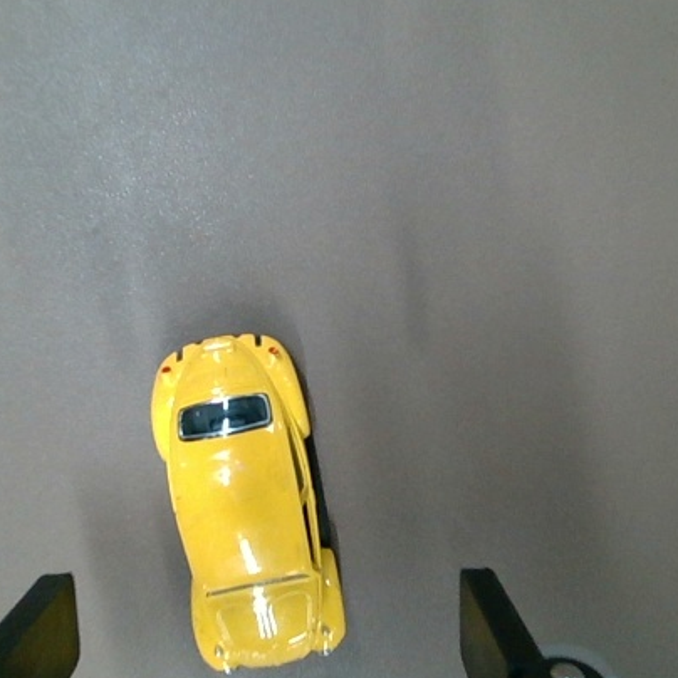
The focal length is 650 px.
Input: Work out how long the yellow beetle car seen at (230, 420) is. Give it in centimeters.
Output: about 10.3 cm
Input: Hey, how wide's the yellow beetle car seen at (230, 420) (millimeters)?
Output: about 41 mm
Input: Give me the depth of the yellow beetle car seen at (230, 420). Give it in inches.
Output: about 7.4 in
